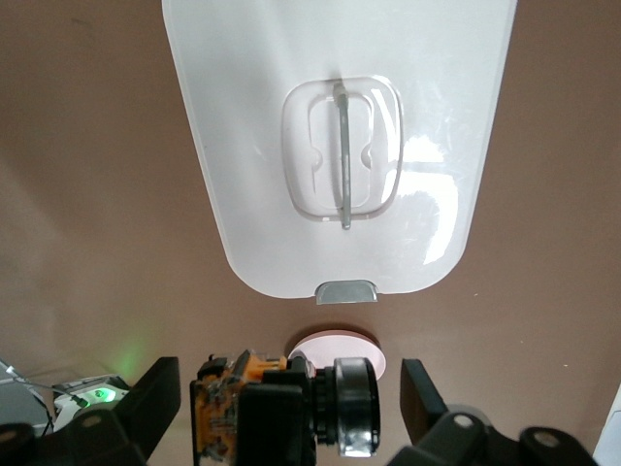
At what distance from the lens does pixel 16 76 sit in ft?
1.38

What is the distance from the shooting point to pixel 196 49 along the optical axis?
0.847ft

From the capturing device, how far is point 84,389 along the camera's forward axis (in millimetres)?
761

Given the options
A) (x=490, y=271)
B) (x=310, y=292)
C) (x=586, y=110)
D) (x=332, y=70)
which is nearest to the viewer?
(x=332, y=70)

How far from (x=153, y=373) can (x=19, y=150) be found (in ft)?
1.60

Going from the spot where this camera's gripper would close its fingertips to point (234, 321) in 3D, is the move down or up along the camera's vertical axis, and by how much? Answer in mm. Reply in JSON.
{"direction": "down", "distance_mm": 86}

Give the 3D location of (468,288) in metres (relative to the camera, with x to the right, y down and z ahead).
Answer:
(0.250, 0.083, 0.606)

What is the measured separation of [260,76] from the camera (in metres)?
0.27

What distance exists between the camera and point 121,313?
0.65 metres

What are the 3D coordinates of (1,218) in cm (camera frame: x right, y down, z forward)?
(-44.7, -2.6, 53.4)

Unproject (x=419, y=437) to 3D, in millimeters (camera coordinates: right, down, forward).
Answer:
(37, 69, 129)

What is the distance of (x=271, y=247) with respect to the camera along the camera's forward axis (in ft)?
1.19

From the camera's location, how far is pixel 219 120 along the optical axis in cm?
28.9

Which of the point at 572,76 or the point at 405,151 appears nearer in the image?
the point at 405,151

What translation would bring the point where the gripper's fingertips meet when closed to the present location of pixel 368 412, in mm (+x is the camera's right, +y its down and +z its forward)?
(34, 12, -5)

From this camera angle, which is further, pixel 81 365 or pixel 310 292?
pixel 81 365

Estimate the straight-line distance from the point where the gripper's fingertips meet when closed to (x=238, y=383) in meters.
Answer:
0.02

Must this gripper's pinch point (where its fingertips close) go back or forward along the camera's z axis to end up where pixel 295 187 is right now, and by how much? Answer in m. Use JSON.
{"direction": "forward", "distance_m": 0.163}

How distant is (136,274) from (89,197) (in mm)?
143

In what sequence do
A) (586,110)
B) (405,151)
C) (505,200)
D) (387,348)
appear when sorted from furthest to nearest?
(387,348), (505,200), (586,110), (405,151)

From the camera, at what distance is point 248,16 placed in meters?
0.25

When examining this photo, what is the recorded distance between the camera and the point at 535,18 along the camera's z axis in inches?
15.03

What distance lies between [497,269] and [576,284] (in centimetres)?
14.3

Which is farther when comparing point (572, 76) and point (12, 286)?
point (12, 286)

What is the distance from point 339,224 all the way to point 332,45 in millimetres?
152

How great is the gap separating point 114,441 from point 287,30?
0.25 meters

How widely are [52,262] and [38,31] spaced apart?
33.9cm
